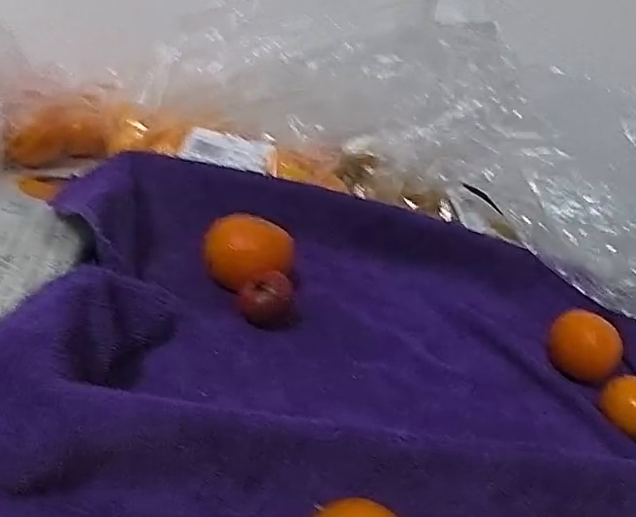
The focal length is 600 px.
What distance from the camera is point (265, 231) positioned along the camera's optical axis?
0.27 meters

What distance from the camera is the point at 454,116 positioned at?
1.454 feet

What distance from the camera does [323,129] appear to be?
43.8cm

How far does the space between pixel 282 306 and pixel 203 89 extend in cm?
22.5

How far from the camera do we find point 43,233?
0.29 meters

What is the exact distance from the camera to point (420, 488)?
0.17 metres

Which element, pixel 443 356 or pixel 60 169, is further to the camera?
pixel 60 169

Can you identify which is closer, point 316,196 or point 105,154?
point 316,196

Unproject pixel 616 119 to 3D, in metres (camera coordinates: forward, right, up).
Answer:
(0.359, 0.193, 0.105)

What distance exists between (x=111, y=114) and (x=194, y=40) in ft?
0.26

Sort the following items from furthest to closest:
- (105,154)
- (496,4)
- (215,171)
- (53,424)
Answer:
1. (496,4)
2. (105,154)
3. (215,171)
4. (53,424)

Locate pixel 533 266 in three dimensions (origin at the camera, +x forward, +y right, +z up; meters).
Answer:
(0.378, 0.141, 0.000)

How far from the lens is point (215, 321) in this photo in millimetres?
249

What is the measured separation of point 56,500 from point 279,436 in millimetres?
64

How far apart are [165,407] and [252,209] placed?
19.7 centimetres

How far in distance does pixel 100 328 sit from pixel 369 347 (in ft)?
0.42

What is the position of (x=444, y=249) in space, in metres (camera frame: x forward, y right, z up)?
(0.369, 0.078, 0.007)

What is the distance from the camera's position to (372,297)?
319 millimetres

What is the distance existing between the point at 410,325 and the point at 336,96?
217 millimetres

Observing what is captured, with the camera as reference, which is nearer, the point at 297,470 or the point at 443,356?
the point at 297,470

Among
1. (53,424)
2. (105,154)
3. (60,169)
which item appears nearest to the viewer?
(53,424)

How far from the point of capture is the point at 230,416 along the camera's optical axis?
0.15m

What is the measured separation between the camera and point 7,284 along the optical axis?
0.779 feet
